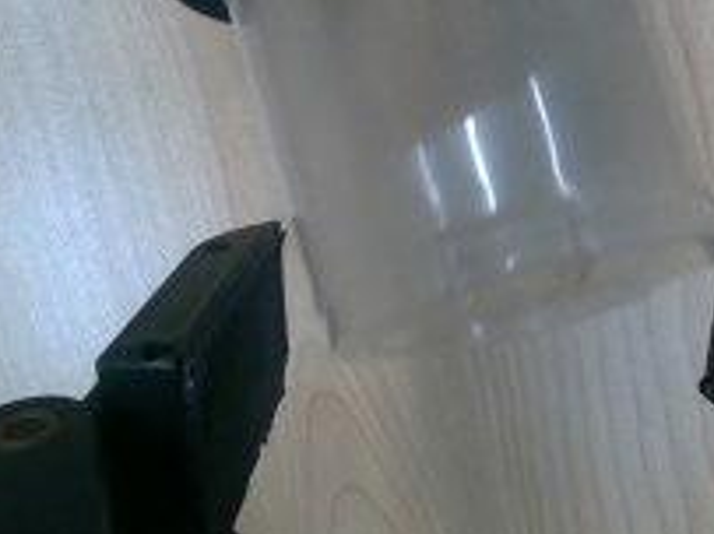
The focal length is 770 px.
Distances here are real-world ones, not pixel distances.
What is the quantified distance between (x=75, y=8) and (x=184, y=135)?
4.1cm

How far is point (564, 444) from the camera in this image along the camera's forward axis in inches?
9.02

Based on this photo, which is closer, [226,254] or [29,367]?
[226,254]

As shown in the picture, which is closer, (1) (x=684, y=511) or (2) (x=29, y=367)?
(2) (x=29, y=367)

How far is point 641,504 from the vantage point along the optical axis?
23.5cm

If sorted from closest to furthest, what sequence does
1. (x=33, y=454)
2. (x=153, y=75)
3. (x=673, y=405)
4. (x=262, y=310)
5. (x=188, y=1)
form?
(x=33, y=454) → (x=262, y=310) → (x=188, y=1) → (x=153, y=75) → (x=673, y=405)

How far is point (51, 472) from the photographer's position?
0.211ft

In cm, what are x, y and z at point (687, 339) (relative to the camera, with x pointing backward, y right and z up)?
(-22.7, 10.2, -2.2)

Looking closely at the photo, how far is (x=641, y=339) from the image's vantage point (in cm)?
22.6

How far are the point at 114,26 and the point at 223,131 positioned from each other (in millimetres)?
37

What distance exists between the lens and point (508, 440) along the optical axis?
22.7 cm

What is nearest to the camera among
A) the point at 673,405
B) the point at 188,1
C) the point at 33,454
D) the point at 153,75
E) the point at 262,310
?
the point at 33,454

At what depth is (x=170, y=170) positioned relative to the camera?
0.206 m

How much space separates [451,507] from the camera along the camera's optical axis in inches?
9.02

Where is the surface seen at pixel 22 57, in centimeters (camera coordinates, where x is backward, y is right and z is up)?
(-19.8, -8.3, 5.3)

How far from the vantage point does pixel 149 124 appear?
204mm

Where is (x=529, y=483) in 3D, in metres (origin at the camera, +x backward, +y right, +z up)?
(-0.230, 0.053, -0.066)

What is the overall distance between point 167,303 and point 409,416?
0.151m

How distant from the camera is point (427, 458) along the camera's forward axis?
226 mm

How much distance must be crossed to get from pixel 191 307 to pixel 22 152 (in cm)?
14.4

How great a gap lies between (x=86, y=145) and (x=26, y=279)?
39 mm

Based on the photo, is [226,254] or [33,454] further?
[226,254]
